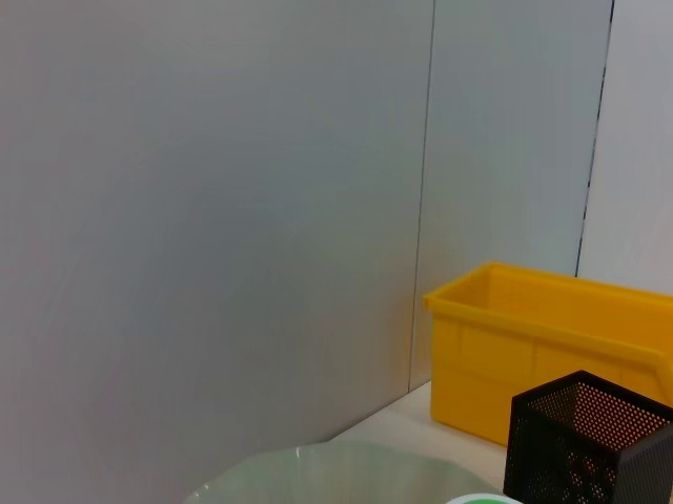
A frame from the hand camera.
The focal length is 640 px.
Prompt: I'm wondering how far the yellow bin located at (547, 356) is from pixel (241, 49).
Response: About 31.1 cm

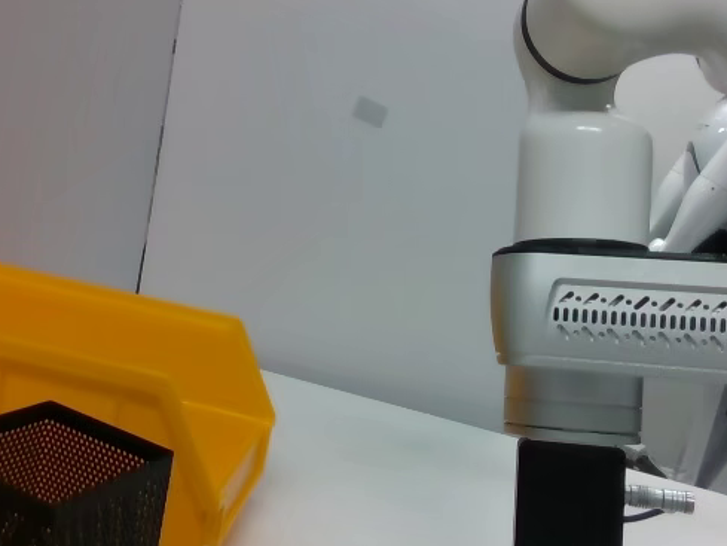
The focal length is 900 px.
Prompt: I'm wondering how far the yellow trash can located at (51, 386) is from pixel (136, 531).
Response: About 11.6 cm

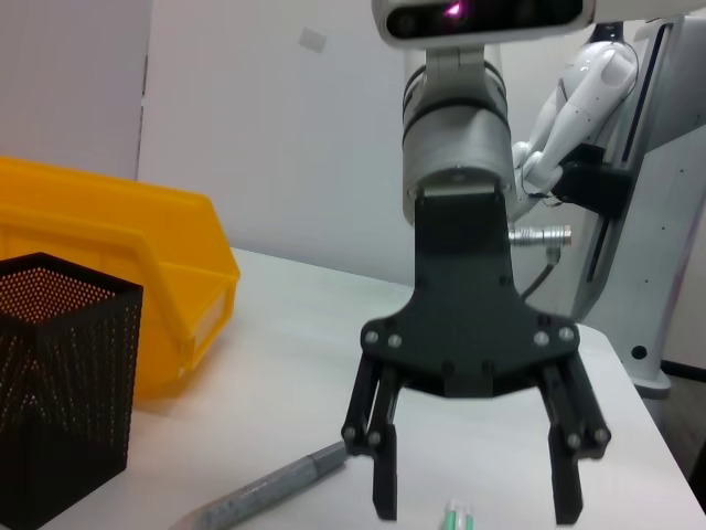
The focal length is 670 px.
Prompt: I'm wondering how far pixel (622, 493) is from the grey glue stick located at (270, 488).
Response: About 23.8 cm

